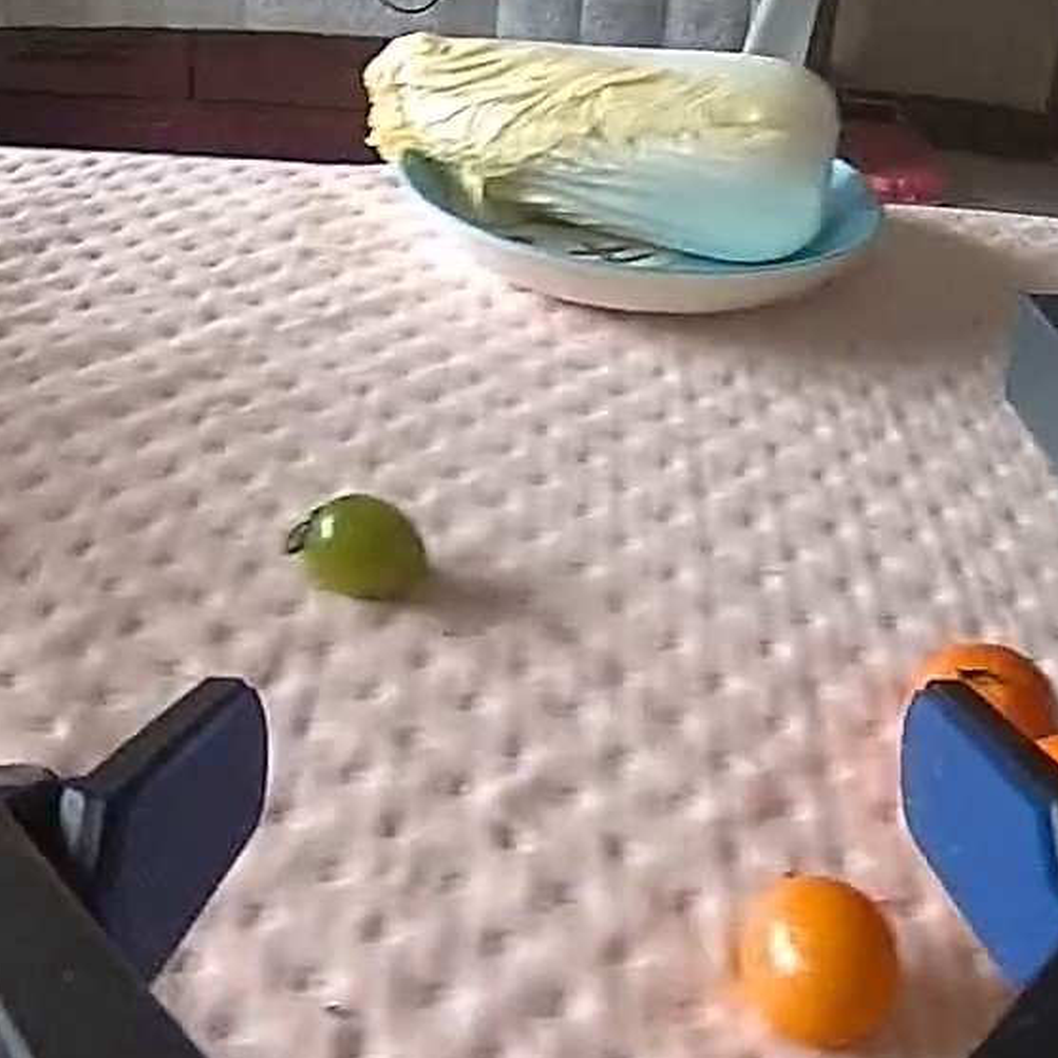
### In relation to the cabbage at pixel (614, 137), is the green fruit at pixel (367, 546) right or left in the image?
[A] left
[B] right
[A] left

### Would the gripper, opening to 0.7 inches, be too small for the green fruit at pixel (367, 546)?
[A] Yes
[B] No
[A] Yes

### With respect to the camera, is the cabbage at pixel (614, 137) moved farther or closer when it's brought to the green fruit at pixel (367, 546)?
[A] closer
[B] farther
[A] closer

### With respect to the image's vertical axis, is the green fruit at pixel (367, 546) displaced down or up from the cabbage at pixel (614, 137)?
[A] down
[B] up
[A] down

